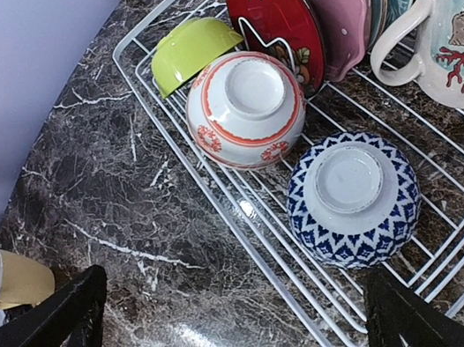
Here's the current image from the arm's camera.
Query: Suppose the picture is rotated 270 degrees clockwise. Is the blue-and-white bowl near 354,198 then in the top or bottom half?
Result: top
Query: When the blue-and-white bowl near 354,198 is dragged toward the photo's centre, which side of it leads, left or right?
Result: left
